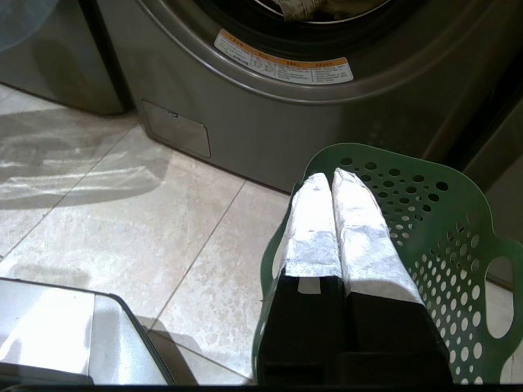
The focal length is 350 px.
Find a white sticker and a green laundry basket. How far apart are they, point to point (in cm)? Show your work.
White sticker: at (303, 72), depth ≈ 59.7 cm
Green laundry basket: at (432, 202), depth ≈ 59.9 cm
Difference in the image plane ≈ 31.0 cm
Depth difference = 59.9 - 59.7 = 0.2 cm
Distance = √(difference in the image plane² + depth difference²) = √(31.0² + 0.2²) = 31.0 cm
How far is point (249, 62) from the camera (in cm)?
62.0
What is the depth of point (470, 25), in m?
0.44
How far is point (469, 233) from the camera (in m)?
0.54
